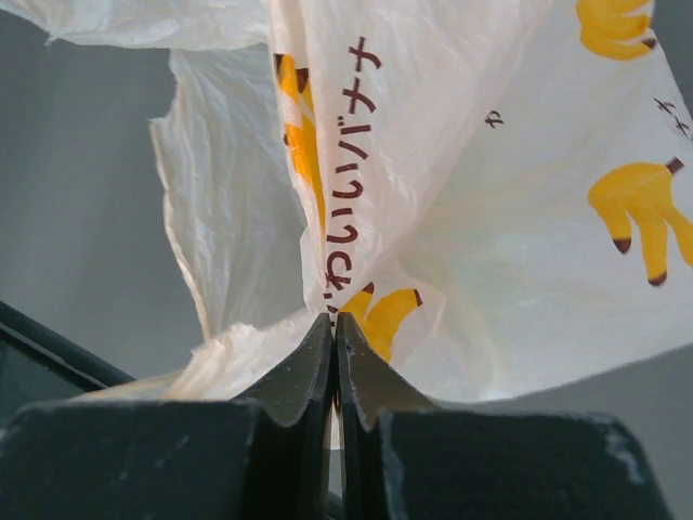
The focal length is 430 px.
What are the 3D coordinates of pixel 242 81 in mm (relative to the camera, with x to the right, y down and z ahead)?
(-78, -136, 317)

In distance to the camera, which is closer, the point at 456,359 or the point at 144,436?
the point at 144,436

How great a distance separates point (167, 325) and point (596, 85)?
0.391m

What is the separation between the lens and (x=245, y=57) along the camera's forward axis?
0.317m

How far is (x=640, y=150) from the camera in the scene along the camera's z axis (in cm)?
27.8

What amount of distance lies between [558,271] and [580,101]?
0.117 meters

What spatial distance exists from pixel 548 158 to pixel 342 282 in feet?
0.713

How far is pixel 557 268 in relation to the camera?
29.6 centimetres

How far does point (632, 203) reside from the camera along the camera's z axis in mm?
282

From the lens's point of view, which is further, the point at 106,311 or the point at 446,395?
the point at 106,311

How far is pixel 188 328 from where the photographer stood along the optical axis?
383mm

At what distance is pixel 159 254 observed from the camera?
0.378 meters

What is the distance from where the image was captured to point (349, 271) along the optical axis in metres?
0.153

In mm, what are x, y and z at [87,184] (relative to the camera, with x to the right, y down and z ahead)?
(-238, -72, 385)

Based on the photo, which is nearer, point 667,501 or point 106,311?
point 667,501

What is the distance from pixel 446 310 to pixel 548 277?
7.5 centimetres

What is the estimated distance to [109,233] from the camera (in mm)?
387

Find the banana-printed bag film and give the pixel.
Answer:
[487, 163]
